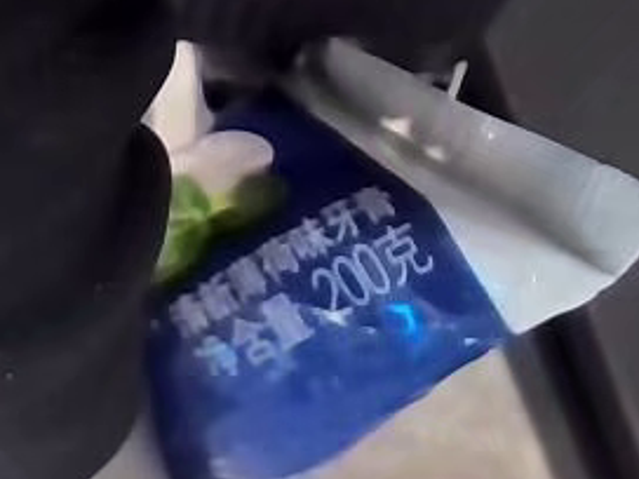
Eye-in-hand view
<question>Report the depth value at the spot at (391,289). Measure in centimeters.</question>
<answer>8.7 centimeters</answer>
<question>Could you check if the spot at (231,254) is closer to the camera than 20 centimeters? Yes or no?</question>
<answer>yes</answer>
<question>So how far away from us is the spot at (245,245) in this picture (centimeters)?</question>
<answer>8.7 centimeters</answer>
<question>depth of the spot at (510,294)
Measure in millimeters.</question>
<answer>90 millimeters</answer>
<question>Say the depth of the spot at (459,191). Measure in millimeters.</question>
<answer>93 millimeters</answer>
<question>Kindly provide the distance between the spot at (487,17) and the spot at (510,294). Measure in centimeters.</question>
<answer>3.8 centimeters</answer>
